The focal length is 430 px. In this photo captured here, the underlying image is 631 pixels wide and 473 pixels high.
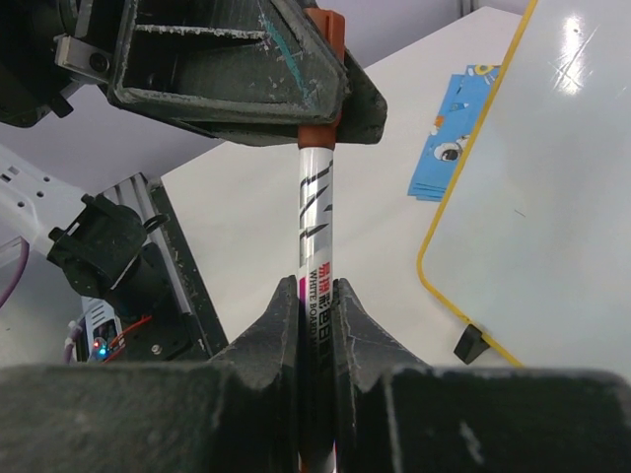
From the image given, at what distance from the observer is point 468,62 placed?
69.6cm

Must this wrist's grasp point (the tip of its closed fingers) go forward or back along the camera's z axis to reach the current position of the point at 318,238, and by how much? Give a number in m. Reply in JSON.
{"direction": "back", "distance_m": 0.030}

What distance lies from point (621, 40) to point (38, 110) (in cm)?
35.7

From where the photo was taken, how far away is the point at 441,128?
1.948 feet

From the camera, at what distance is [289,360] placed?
7.9 centimetres

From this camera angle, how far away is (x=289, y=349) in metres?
0.09

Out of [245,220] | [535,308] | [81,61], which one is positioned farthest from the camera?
[245,220]

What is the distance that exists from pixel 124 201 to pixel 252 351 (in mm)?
702

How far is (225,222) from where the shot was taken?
1.968 feet

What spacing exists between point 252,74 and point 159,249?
52.0cm

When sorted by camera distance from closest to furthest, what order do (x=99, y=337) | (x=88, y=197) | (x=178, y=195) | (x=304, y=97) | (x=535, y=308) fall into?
(x=304, y=97) < (x=535, y=308) < (x=88, y=197) < (x=99, y=337) < (x=178, y=195)

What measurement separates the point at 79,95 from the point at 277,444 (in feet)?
2.42

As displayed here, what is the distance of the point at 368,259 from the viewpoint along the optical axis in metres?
0.48

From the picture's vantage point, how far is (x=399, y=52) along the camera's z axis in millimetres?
789

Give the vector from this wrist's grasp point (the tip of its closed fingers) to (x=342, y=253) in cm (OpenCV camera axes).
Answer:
(3.1, 0.3, 34.8)

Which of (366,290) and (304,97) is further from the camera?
(366,290)

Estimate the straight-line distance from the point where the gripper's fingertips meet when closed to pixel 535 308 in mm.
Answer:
238

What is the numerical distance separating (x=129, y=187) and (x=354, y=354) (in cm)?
73.7

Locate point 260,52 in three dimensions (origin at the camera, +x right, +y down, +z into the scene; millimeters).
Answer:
(-15, -52, 121)

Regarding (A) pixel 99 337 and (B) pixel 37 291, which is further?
(B) pixel 37 291

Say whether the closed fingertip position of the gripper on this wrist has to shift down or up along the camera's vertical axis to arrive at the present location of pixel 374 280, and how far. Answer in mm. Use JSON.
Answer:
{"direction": "down", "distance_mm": 30}

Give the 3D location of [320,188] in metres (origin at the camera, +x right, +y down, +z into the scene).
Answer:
(0.002, -0.013, 0.119)

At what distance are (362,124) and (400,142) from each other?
20.03 inches

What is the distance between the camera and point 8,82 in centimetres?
22.9

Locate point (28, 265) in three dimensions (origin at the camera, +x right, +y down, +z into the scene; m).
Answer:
(-0.443, 0.045, 0.661)

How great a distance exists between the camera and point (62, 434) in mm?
31

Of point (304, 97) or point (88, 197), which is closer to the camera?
point (304, 97)
